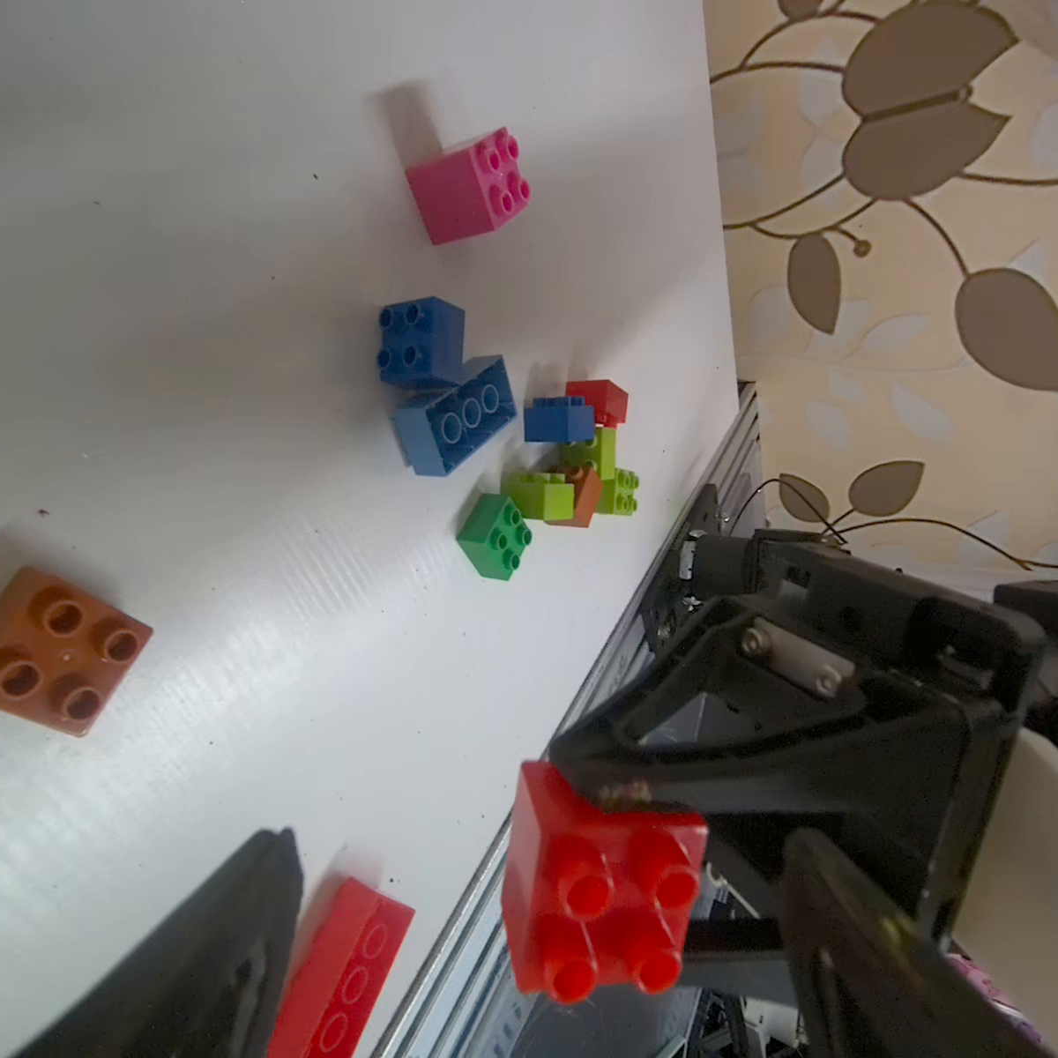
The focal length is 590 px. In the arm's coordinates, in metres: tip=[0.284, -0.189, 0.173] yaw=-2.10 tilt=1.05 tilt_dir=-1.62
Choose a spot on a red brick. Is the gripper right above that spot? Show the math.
Red brick: at (604, 897)
Going straight down, the gripper lands at: (108, 685)
Error right in the picture ≈ 0.019 m
Error up in the picture ≈ -0.016 m
Picture right, in the arm's axes = (cos(yaw), sin(yaw)) = (cos(-2.10), sin(-2.10)) = (-0.505, -0.863)
Picture up, in the arm's axes = (-sin(yaw), cos(yaw)) = (0.863, -0.505)
Move = error right × picture right + error up × picture up = 0.019 × (-0.505, -0.863) + (-0.016) × (0.863, -0.505) = (-0.023, -0.008) m
New position = tip + move = (0.284, -0.189) + (-0.023, -0.008) = (0.261, -0.197) m
Distance to move = √((-0.023)² + (-0.008)²) = 0.024 m
Lined up (within 0.02 m)? 0.024 ≥ 0.02, so no
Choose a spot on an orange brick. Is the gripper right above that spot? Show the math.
Orange brick: at (45, 650)
Going straight down, the gripper lands at: (108, 685)
Error right in the picture ≈ -0.020 m
Error up in the picture ≈ 0.017 m
Picture right, in the arm's axes = (cos(yaw), sin(yaw)) = (cos(-2.10), sin(-2.10)) = (-0.505, -0.863)
Picture up, in the arm's axes = (-sin(yaw), cos(yaw)) = (0.863, -0.505)
Move = error right × picture right + error up × picture up = -0.020 × (-0.505, -0.863) + 0.017 × (0.863, -0.505) = (0.025, 0.009) m
New position = tip + move = (0.284, -0.189) + (0.025, 0.009) = (0.309, -0.180) m
Distance to move = √(0.025² + 0.009²) = 0.027 m
Lined up (within 0.02 m)? 0.027 ≥ 0.02, so no
